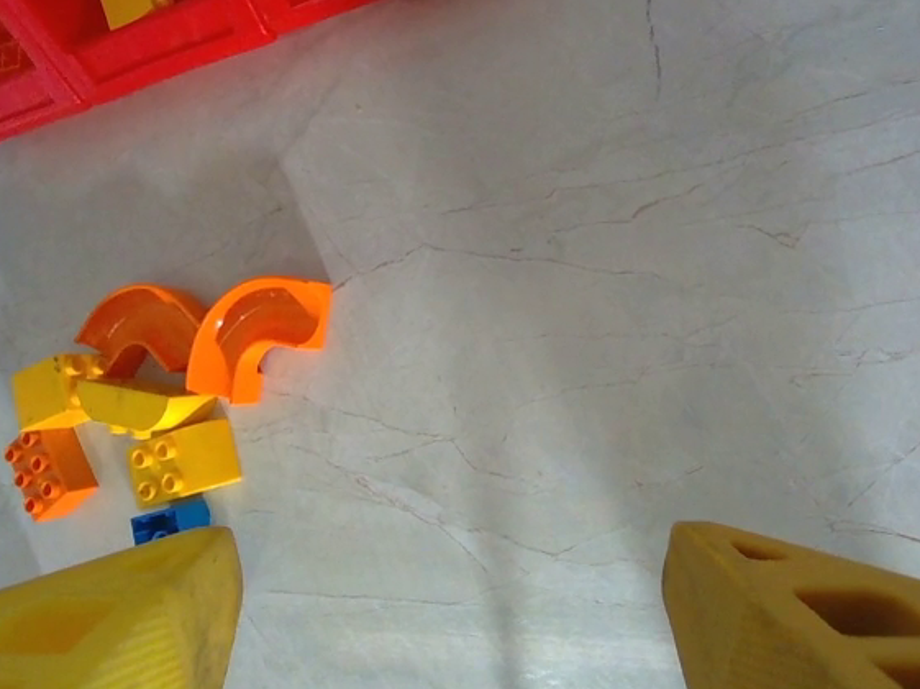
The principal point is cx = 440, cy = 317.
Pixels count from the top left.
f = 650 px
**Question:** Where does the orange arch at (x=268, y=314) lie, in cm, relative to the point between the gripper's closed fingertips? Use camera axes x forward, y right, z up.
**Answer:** [21.4, -8.3, 3.6]

